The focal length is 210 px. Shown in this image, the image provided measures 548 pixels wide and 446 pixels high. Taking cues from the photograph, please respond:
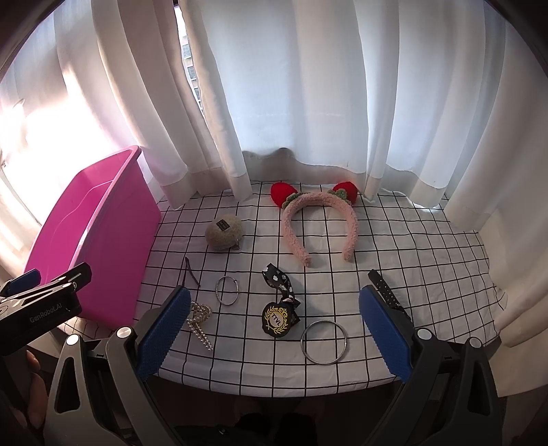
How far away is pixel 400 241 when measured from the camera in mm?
372

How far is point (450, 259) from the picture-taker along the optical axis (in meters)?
0.33

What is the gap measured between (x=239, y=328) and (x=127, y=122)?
1.399 ft

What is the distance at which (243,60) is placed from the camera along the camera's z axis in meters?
0.26

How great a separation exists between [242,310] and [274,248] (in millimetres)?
127

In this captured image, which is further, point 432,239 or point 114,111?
point 432,239

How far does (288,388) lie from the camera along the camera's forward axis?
241 mm

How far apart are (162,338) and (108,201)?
281 mm

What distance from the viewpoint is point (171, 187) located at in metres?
0.43

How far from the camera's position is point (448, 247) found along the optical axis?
35.1 cm

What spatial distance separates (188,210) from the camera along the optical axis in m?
0.46

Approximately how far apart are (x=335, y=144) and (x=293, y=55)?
0.584 feet

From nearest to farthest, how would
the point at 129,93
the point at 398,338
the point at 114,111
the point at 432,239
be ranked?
the point at 398,338 → the point at 129,93 → the point at 114,111 → the point at 432,239

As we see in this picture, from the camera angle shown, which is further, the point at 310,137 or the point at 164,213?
the point at 164,213

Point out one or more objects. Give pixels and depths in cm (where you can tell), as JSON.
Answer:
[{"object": "black watch strap", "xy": [385, 292]}, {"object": "larger metal ring", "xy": [324, 341]}, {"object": "gold badge", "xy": [279, 305], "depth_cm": 29.3}, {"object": "thin bangle", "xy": [227, 290]}, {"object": "pearl clip", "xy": [199, 318], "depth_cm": 31.2}, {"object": "beige pompom", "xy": [223, 232], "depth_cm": 36.8}]

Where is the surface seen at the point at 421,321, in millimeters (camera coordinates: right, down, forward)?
(251, 151, 275)

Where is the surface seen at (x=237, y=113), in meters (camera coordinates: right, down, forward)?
(-0.072, -0.231, 0.356)

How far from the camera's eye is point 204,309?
1.049 ft
